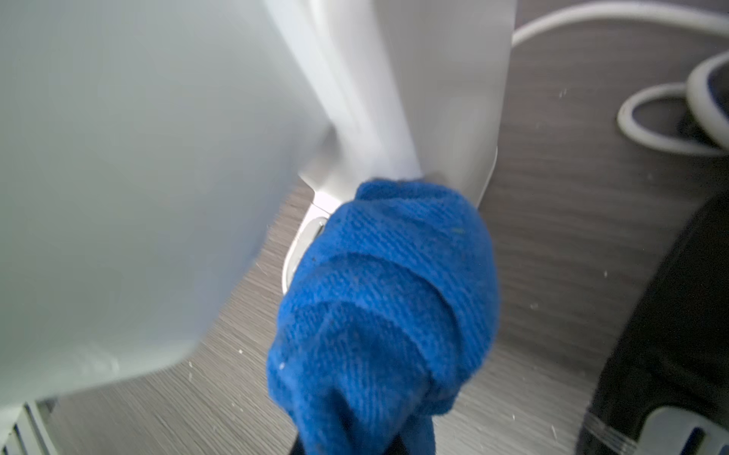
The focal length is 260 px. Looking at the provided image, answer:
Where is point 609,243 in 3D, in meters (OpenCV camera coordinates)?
(0.157, 0.008, 0.154)

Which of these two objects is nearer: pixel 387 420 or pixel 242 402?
pixel 387 420

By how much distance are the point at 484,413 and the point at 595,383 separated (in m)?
0.06

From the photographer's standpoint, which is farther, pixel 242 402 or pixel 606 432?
pixel 242 402

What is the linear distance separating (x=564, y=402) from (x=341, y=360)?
0.536 ft

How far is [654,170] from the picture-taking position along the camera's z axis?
0.506 feet

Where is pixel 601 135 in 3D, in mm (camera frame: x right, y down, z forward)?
(167, -58, 170)

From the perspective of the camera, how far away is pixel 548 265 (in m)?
0.16

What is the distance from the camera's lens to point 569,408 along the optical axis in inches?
5.61

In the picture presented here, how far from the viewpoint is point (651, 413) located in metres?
0.12

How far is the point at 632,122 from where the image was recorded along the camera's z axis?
161 mm

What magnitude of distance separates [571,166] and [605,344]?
0.342 feet

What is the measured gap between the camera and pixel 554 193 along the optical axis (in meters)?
0.17

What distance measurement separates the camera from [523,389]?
0.501ft

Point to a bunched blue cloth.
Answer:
(386, 308)

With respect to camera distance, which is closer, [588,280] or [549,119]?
[588,280]

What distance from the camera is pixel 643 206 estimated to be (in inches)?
5.99

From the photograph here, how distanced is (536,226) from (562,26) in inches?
6.04
